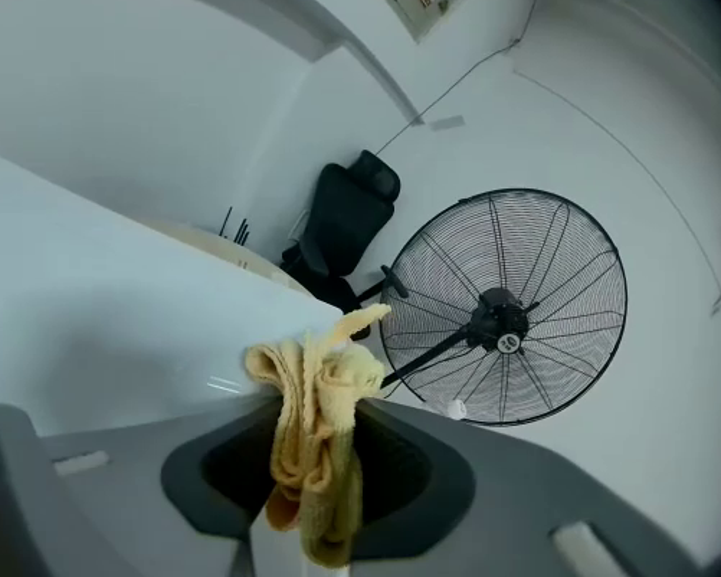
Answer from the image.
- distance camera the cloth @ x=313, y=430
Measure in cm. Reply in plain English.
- Seen from the camera, the cloth @ x=313, y=430 lies at a depth of 7.8 centimetres.
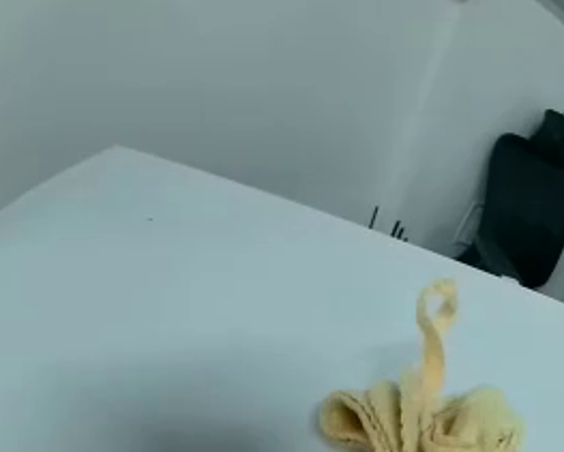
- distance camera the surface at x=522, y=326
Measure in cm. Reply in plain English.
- Seen from the camera, the surface at x=522, y=326 lies at a depth of 16.9 centimetres.
